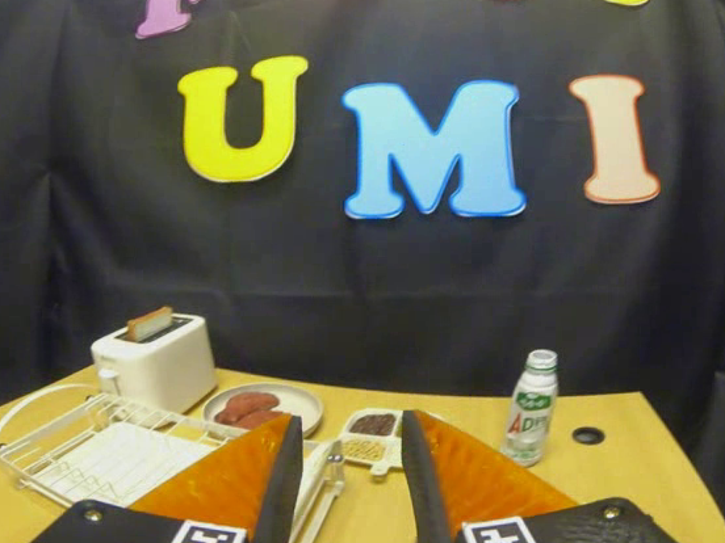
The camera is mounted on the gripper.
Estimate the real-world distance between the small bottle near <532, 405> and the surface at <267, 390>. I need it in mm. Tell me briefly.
approx 476 mm
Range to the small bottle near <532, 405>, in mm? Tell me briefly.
That's 481 mm.
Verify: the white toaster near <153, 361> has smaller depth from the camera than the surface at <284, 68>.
Yes.
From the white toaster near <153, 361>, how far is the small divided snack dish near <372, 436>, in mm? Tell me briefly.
Straight line: 360 mm.
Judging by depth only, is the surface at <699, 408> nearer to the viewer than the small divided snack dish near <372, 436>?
No.
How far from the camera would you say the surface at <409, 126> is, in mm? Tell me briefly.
I'd estimate 777 mm.
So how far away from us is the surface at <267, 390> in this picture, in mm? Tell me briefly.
Around 755 mm.
